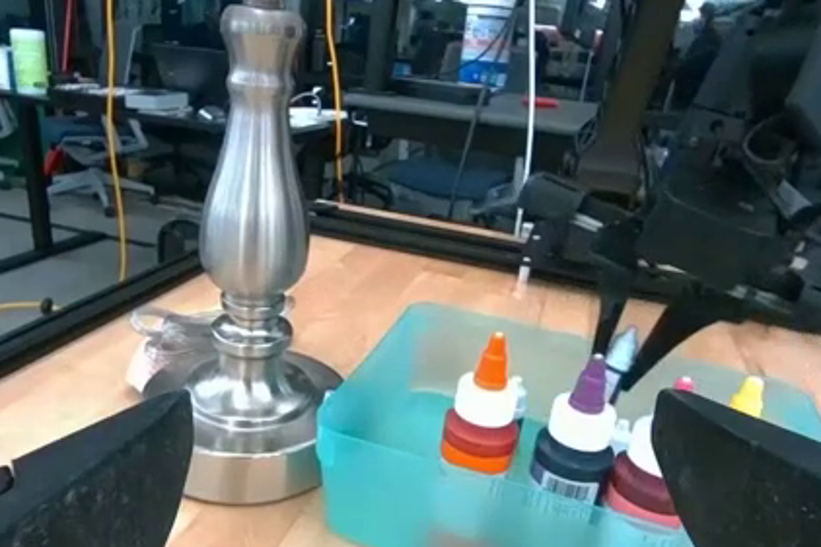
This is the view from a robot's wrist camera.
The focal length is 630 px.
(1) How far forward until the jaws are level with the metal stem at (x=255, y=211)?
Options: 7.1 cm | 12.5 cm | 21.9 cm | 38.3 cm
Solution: 21.9 cm
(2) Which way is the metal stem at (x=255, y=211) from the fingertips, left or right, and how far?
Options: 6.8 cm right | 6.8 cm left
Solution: 6.8 cm left
